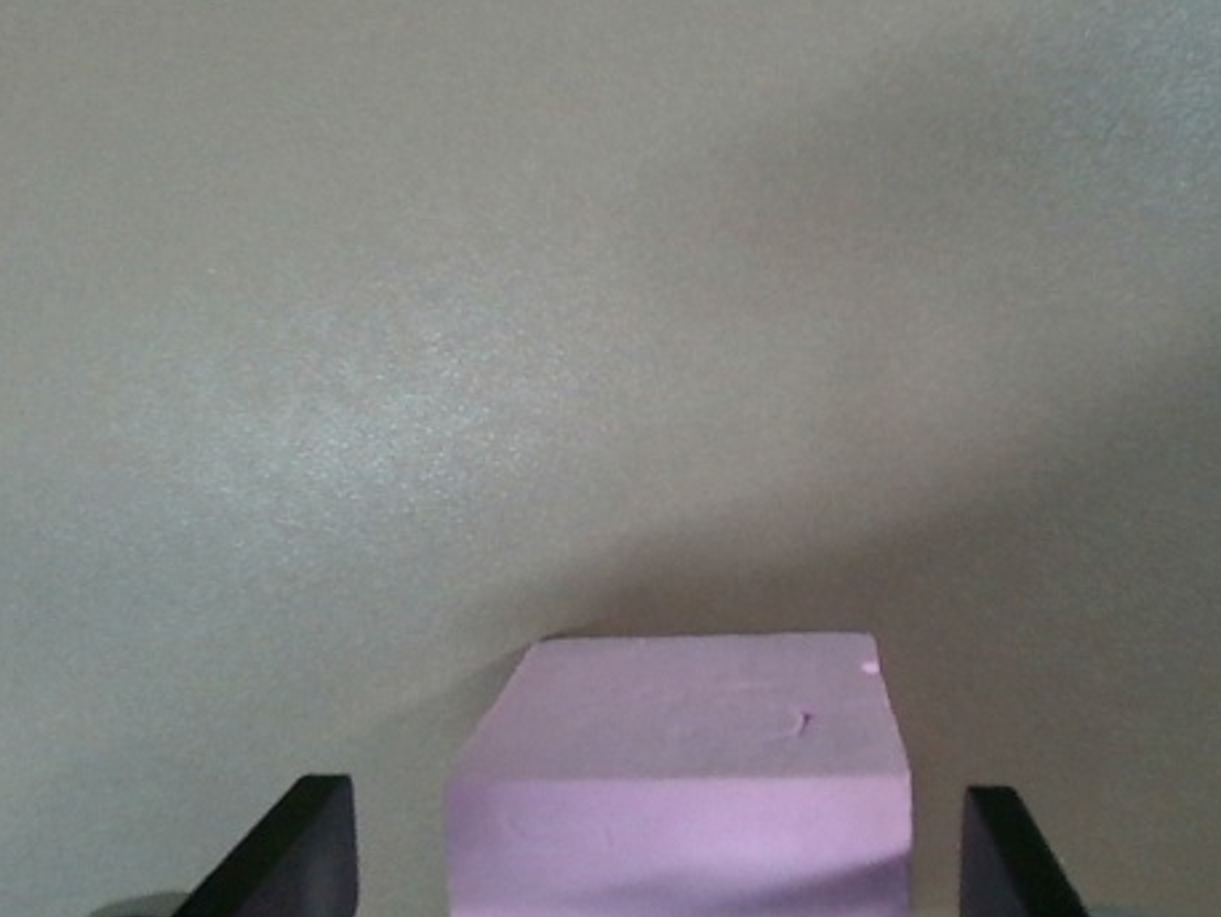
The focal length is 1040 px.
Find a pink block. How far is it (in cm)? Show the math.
Pixel: (678, 811)
Endpoints: (449, 855), (907, 855)
Apparent span = 907 - 449 = 458 px
Actual span: about 6.1 cm
Depth = focal length * actual span / apparent span = 1040 * 6.1 / 458 = 13.9 cm
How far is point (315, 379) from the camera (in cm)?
19.2
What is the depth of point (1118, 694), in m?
0.191
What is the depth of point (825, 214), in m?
0.181
